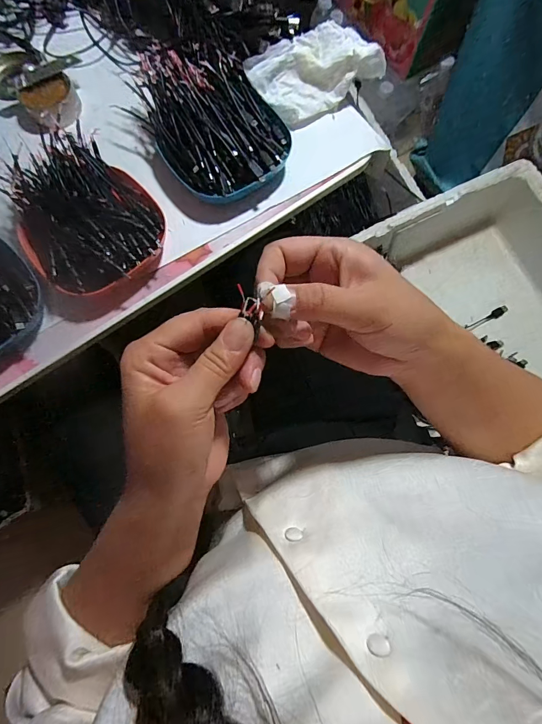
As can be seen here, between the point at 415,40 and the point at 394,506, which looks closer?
the point at 394,506

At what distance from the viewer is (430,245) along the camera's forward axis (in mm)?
773

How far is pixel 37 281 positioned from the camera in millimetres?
382

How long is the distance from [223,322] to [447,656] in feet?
0.629

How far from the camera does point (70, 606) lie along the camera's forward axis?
242 mm

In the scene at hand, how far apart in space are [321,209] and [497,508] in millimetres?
829

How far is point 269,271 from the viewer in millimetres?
219

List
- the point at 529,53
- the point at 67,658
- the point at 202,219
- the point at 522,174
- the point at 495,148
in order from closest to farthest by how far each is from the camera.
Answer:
1. the point at 67,658
2. the point at 202,219
3. the point at 529,53
4. the point at 522,174
5. the point at 495,148

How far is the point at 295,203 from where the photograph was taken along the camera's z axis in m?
0.443

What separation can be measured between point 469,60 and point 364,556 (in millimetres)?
820

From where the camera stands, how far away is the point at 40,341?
393mm

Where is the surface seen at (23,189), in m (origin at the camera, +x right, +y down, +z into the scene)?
(-0.253, -0.176, 0.381)

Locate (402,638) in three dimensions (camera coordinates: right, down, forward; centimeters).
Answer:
(6.4, 13.4, 18.1)

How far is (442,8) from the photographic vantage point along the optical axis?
0.697 meters

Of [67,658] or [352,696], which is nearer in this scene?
[352,696]

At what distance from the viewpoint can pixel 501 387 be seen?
27.4cm

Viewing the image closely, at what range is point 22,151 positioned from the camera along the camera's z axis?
1.282 ft

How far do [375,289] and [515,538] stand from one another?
15.3 centimetres

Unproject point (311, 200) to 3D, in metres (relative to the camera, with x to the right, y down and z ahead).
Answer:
(0.048, -0.193, 0.447)

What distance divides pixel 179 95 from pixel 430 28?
63.6 cm

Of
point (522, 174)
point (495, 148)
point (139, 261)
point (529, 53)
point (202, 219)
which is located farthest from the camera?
point (495, 148)

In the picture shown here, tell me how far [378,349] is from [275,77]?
0.397 metres

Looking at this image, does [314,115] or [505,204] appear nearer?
[314,115]
